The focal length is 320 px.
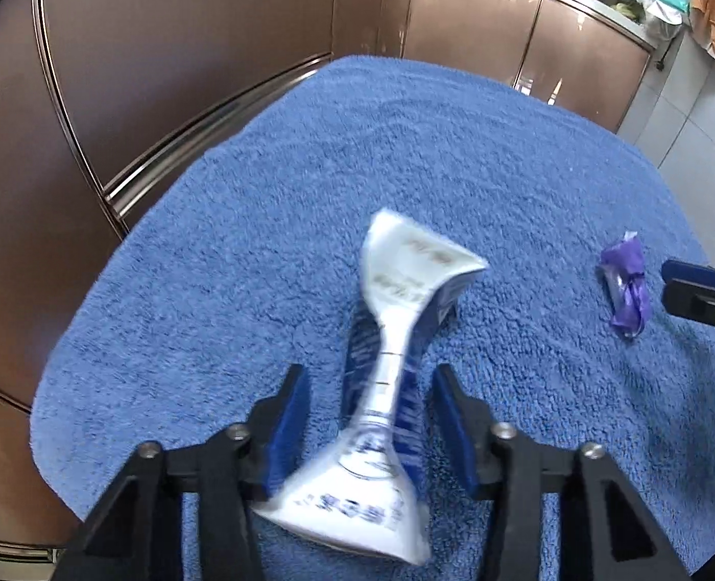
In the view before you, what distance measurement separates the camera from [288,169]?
0.212 meters

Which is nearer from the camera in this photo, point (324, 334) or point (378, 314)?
point (378, 314)

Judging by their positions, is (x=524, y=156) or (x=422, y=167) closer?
(x=422, y=167)

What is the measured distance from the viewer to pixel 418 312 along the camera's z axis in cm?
11.6

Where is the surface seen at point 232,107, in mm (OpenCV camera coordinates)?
(-186, -265, 375)

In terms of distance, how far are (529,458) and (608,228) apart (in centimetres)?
24.8

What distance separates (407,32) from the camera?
863 millimetres

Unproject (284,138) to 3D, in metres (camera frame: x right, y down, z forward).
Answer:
(-0.062, -0.127, 0.236)

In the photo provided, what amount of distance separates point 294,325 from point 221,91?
38.8 centimetres

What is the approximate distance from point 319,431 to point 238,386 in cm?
4.1

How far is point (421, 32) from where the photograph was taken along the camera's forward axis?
0.846 metres

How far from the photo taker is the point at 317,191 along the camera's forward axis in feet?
0.659

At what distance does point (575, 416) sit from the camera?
122 mm

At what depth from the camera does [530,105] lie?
1.133ft

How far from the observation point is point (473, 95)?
0.332 meters

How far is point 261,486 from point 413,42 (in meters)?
1.299

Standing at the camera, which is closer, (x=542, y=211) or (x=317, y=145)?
(x=542, y=211)

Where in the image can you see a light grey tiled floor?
(703, 134)
